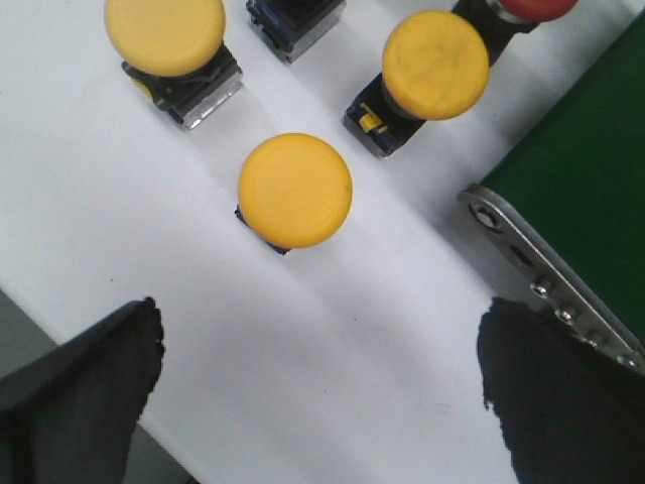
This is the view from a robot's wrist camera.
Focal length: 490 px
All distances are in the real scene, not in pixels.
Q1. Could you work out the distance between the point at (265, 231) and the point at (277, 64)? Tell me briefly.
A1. My estimate is 11.1 centimeters.

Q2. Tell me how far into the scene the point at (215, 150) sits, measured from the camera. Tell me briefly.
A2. I'd estimate 23.3 centimeters.

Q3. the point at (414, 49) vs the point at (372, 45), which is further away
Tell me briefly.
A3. The point at (372, 45) is farther.

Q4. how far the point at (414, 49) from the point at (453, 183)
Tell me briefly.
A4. I get 9.2 centimeters.

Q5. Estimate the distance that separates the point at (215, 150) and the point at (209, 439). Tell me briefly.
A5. Straight line: 13.2 centimeters.

